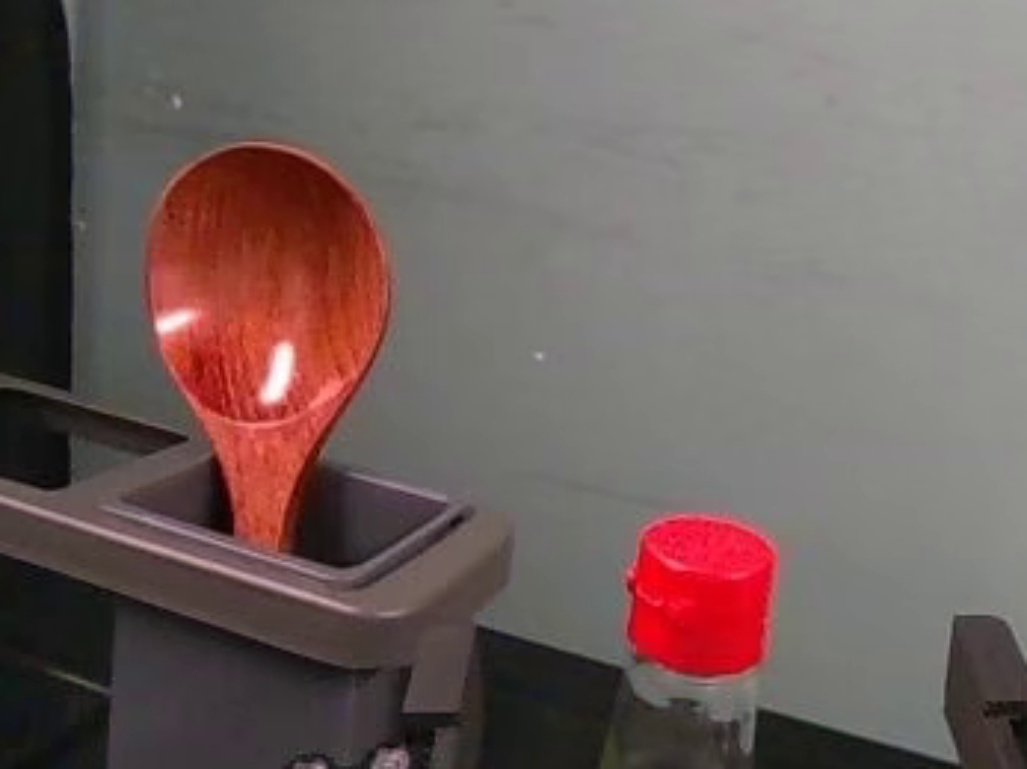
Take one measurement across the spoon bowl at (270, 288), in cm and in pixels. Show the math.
Physical size ≈ 5.6 cm
Edge pixels: (176, 381), (389, 293)
Size in the image = √((389 - 176)² + (381 - 293)²) = 230 px
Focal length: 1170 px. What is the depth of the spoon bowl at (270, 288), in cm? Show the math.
Depth = focal length × physical size / size in the image = 1170 × 5.6 / 230 = 28.5 cm
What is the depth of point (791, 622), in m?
0.817
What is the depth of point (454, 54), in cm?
83.9
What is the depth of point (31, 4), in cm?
88.6
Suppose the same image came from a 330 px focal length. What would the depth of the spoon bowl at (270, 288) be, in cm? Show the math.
Depth = focal length × physical size / size in the image = 330 × 5.6 / 230 = 8.0 cm
